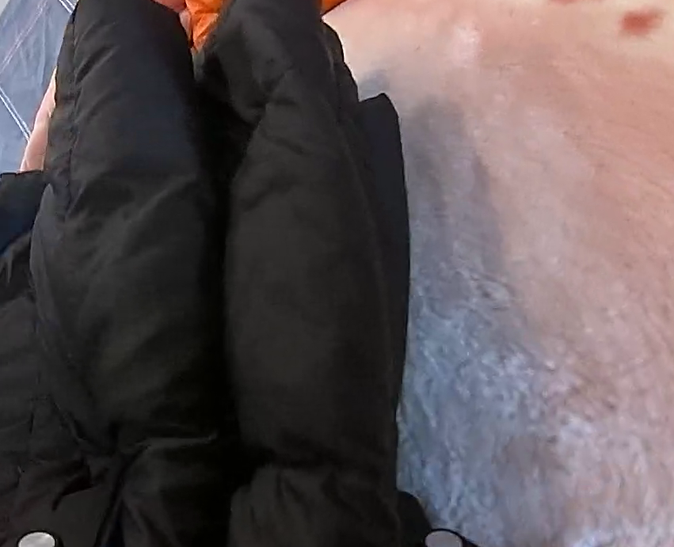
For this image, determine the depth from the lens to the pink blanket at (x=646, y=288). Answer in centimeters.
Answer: 7.9 cm
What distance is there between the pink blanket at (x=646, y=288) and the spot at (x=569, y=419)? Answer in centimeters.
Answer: 2.9 cm
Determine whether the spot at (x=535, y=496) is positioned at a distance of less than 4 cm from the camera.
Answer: no
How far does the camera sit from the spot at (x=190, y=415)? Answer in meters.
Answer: 0.086 m
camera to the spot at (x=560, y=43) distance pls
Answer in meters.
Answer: 0.116 m
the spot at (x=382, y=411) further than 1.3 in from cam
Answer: yes
